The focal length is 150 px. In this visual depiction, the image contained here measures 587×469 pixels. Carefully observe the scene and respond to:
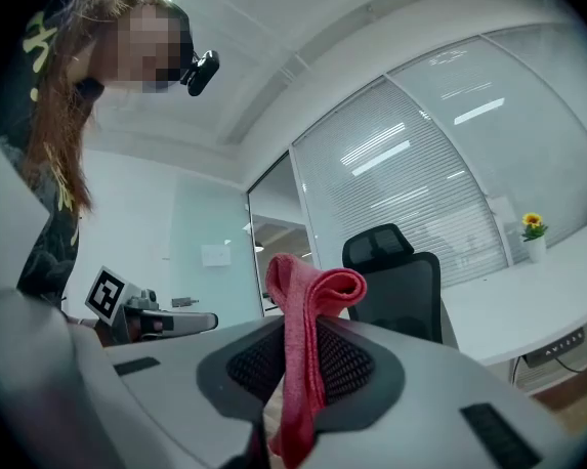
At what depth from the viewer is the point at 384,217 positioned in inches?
32.07

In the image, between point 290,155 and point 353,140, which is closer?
point 353,140

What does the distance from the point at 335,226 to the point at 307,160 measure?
703mm

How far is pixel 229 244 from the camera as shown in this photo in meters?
1.630

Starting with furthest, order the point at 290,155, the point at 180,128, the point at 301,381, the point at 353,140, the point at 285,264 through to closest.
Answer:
the point at 180,128
the point at 290,155
the point at 353,140
the point at 285,264
the point at 301,381

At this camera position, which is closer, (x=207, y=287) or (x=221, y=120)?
(x=207, y=287)

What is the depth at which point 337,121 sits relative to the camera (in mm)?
1139

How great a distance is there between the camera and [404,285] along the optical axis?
0.604 meters

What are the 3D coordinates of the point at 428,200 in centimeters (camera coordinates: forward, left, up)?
(64.4, -71.7, 19.3)

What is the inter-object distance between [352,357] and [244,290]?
65.55 inches

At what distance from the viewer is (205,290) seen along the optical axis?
1.260 meters

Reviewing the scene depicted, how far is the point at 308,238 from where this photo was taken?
1.193m

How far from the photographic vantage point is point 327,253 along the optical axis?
1.069m

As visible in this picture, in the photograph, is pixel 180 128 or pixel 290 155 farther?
pixel 180 128

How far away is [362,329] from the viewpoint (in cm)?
7.3

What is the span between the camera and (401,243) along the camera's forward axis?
59.2 centimetres

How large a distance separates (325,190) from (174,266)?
1.411 m

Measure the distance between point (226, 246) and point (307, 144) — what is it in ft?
4.296

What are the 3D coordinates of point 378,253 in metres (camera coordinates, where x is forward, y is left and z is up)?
(0.684, -0.414, -0.091)

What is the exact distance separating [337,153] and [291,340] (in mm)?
1291

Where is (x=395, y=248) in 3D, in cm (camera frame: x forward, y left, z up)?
(61.6, -46.7, -6.1)

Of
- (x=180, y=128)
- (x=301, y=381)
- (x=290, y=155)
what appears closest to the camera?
(x=301, y=381)

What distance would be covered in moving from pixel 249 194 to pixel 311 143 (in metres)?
1.118
